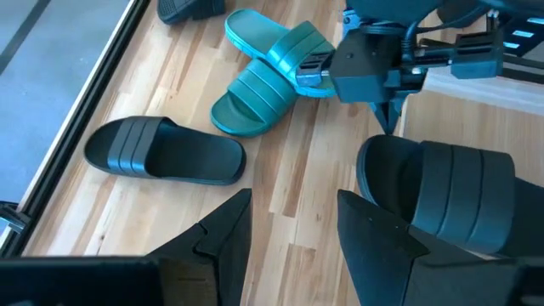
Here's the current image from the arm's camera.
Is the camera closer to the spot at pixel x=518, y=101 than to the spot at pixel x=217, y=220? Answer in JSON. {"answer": false}
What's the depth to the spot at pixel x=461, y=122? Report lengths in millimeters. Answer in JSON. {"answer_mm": 351}
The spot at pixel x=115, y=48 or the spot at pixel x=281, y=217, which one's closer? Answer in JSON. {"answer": "spot at pixel x=281, y=217"}
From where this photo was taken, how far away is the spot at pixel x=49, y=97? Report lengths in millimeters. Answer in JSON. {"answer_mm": 1481}
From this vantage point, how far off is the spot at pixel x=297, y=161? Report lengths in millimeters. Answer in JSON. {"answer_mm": 487}
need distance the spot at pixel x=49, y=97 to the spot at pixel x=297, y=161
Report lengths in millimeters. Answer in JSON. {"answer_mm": 1639}
